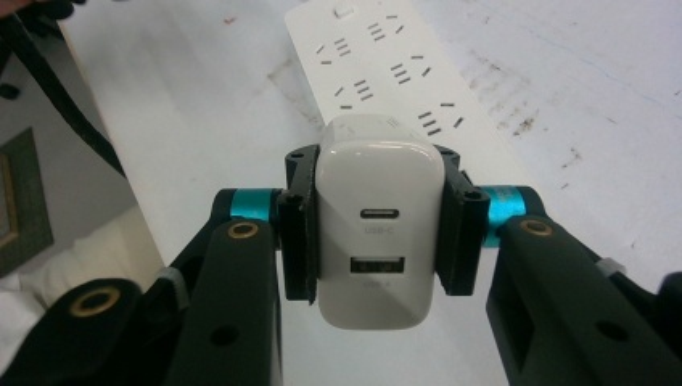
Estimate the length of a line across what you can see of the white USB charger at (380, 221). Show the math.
Real span ≈ 3.2 cm
Edge pixels: (319, 221), (436, 221)
Span in pixels = 436 − 319 = 117 px
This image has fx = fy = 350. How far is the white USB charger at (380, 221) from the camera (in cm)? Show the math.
Depth = focal length × real span ÷ span in pixels = 350 × 3.2 ÷ 117 = 9.6 cm
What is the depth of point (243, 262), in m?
0.067
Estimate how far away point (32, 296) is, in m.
0.343
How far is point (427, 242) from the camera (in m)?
0.098
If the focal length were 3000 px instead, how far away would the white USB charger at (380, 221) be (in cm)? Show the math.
Depth = focal length × real span ÷ span in pixels = 3000 × 3.2 ÷ 117 = 82.1 cm
